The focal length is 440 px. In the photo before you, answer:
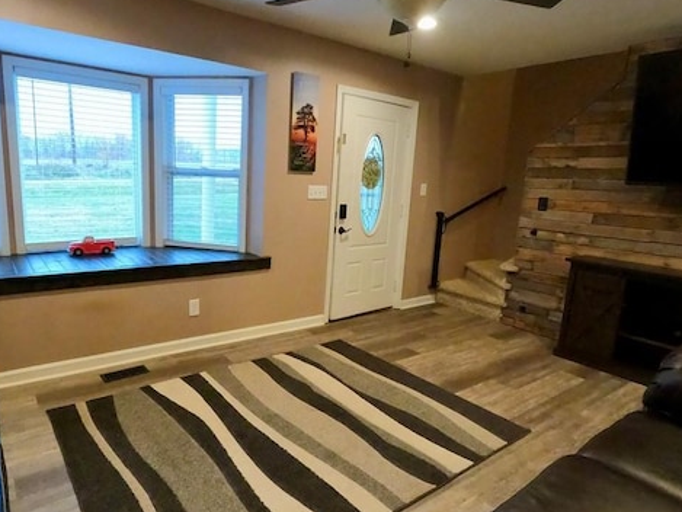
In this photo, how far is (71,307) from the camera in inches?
102

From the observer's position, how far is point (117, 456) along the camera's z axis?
6.29 feet

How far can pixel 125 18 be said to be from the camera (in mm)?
2483

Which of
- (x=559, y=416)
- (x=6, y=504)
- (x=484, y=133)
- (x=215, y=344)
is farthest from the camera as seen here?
(x=484, y=133)

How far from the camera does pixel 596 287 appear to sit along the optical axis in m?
3.38

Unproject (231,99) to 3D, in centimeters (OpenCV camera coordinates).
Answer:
(-86, -122, 337)

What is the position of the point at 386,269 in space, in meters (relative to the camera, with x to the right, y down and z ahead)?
(0.42, 0.14, 4.42)

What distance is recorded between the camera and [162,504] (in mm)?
1678

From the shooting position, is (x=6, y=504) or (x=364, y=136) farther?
(x=364, y=136)

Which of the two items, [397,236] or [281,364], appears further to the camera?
[397,236]

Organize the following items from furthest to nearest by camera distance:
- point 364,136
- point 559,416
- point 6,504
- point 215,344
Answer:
point 364,136 → point 215,344 → point 559,416 → point 6,504

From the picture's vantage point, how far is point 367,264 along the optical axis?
4213mm

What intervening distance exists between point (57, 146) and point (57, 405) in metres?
1.79

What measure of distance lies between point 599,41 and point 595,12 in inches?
25.9

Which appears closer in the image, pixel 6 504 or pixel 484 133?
pixel 6 504

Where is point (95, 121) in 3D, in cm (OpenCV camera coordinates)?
(-183, -100, 309)

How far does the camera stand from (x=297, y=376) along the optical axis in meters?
2.86

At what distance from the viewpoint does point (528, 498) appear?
4.12 feet

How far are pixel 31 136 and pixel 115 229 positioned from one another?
86 centimetres

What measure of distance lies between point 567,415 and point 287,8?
3031mm

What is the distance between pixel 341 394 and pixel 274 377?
0.45 metres

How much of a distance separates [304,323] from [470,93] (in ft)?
9.61

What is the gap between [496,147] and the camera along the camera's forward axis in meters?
5.13
